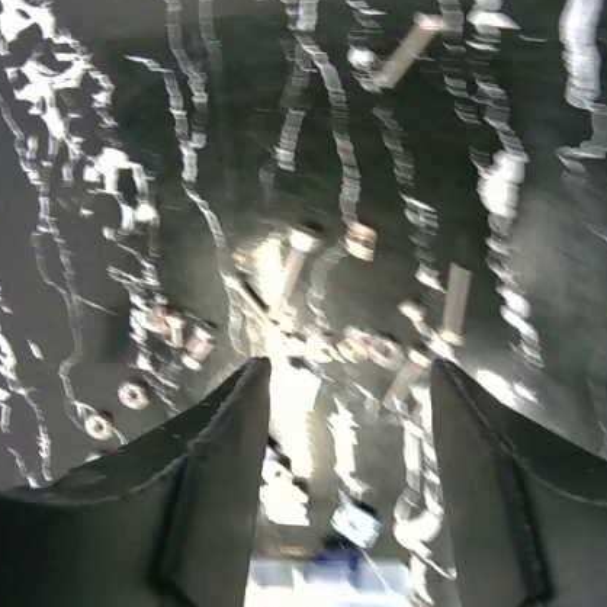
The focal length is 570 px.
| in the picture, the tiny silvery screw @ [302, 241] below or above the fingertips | above |
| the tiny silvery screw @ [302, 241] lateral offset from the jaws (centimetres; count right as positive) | -2.3 |
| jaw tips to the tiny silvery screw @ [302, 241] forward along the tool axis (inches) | 4.7 |
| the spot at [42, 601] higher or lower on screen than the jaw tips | lower |
